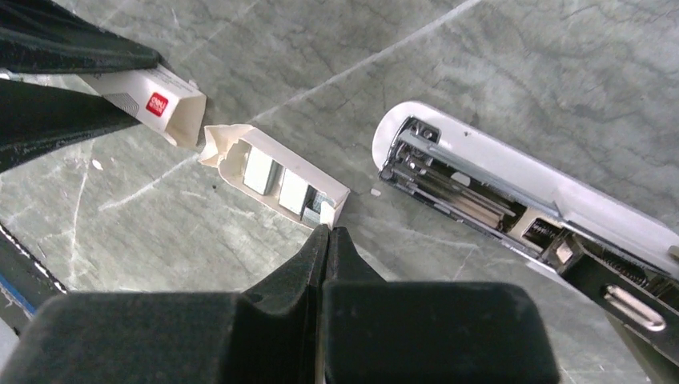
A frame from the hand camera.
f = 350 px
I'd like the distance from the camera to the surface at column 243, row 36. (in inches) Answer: 5.6 in
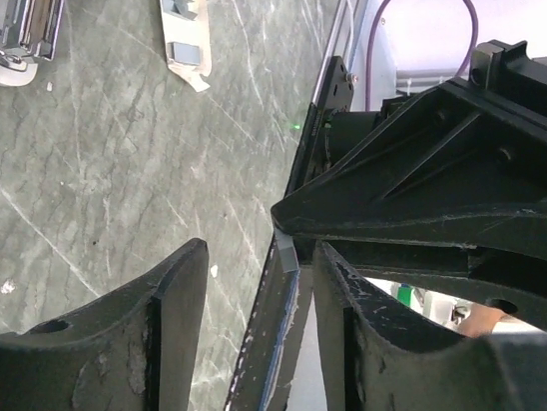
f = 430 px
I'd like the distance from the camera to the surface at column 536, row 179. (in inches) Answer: 5.2 in
